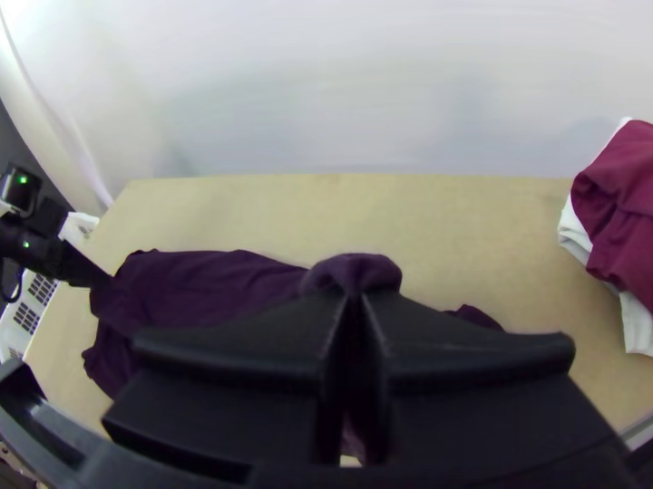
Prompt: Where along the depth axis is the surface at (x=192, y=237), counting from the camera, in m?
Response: 0.460 m.

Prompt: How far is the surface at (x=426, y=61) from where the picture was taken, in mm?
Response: 340 mm.

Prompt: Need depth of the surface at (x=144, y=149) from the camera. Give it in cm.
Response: 68.7 cm.

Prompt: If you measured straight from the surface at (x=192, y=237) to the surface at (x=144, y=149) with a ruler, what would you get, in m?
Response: 0.418 m.

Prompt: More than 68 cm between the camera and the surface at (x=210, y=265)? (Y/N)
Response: N.

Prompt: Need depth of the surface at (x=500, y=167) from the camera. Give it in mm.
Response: 423 mm.

